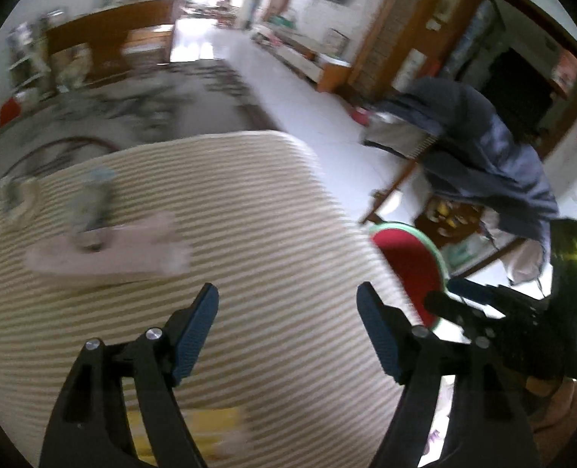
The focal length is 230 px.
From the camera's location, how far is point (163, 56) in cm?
121.6

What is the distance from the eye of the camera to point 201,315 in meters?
0.095

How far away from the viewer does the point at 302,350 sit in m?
0.206

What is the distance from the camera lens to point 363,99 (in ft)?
6.475

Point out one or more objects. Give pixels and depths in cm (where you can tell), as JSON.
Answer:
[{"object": "yellow wrapper", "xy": [199, 431]}, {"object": "beige striped cushion", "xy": [271, 200], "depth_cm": 28.5}, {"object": "dark blue jacket", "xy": [480, 158], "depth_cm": 37.4}, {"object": "bin", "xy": [412, 261], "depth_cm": 48.3}]

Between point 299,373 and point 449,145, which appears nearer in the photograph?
point 299,373

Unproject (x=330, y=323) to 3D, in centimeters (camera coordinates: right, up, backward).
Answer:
(4.4, -9.3, -22.8)

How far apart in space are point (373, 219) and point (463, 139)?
38.9 cm

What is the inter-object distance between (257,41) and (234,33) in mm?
791

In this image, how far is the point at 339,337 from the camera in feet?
0.727

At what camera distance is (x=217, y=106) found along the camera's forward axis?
362mm

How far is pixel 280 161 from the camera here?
0.325 metres

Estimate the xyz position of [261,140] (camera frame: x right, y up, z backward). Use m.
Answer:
(-0.042, 0.144, -0.338)

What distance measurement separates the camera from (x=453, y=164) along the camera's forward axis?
442mm

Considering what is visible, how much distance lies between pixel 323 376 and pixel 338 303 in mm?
81

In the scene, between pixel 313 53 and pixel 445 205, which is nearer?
pixel 445 205

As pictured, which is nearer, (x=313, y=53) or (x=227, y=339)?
(x=227, y=339)

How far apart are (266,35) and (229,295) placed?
365.2 cm
